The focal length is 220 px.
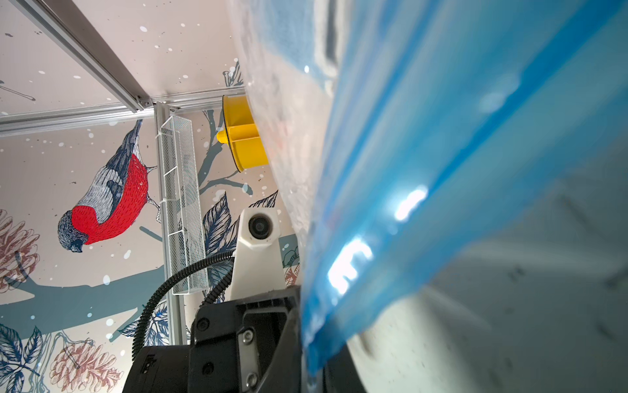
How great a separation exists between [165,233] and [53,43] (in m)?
0.461

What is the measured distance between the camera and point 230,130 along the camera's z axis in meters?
0.447

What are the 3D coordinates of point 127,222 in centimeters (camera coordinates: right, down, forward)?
(-54.6, 7.8, 64.9)

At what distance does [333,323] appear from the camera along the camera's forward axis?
0.073 meters

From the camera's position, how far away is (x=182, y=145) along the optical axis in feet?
2.072

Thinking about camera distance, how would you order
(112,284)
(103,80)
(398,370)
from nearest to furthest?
1. (398,370)
2. (103,80)
3. (112,284)

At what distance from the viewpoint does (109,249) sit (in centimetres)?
63.1

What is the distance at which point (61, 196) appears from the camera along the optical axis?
0.641m

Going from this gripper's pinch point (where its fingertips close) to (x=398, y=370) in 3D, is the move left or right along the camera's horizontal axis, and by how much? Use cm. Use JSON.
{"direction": "right", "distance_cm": 4.5}

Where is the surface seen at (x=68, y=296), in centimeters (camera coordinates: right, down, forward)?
(-66.2, 25.9, 59.8)

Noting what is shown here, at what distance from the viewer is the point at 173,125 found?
2.049 ft

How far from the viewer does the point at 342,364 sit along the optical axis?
0.065 meters

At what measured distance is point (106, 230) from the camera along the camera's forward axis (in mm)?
640

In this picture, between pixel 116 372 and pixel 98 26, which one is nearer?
pixel 98 26

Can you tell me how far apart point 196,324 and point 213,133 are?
2.270ft

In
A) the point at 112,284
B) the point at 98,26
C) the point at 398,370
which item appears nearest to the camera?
the point at 398,370

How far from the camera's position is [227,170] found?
0.714 metres

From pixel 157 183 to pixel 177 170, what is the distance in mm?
119

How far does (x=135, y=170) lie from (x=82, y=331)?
42.6 cm

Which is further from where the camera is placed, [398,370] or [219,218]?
[219,218]

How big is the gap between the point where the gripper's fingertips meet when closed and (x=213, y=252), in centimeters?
65.0

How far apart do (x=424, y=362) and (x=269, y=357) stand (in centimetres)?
8.9

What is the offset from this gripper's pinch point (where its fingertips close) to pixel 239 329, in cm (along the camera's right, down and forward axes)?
(-4.8, 3.1, 4.8)

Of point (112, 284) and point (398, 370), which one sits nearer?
point (398, 370)

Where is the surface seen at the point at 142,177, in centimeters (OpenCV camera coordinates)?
(-52.4, -4.9, 67.8)

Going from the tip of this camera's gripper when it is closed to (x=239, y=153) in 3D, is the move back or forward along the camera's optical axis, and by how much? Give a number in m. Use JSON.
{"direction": "forward", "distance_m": 0.397}

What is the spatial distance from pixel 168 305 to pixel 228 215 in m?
0.268
